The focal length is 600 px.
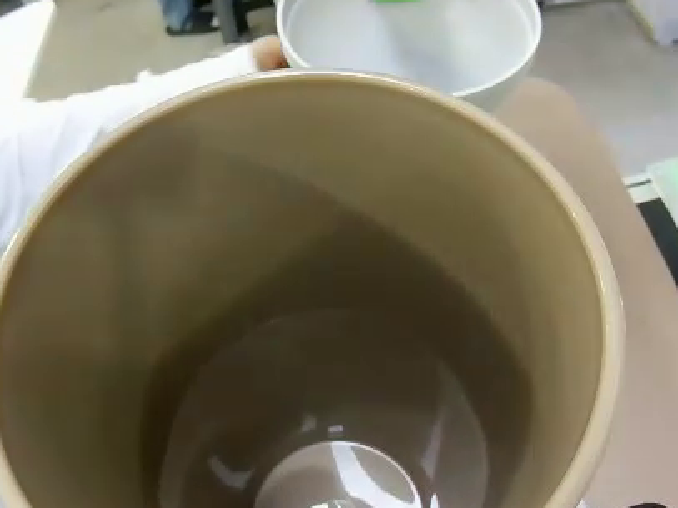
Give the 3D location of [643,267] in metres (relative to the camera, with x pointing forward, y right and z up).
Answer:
(0.473, 0.261, -0.012)

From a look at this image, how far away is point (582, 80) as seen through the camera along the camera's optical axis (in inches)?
75.23

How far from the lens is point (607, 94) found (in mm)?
1863

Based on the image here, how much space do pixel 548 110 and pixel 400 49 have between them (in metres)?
0.358

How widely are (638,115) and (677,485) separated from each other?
1.718 metres

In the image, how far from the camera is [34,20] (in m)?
0.928

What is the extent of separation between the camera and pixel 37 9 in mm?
949

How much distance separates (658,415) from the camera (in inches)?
15.91

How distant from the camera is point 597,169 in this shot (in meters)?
0.537

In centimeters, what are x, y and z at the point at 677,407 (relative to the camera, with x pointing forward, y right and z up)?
(40.4, 26.0, -11.6)

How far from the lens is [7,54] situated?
87.8 cm

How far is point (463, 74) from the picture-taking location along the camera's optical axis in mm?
281

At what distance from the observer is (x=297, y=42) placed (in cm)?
26.3

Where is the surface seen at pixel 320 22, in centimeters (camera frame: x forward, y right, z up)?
(27.3, -0.7, 10.9)
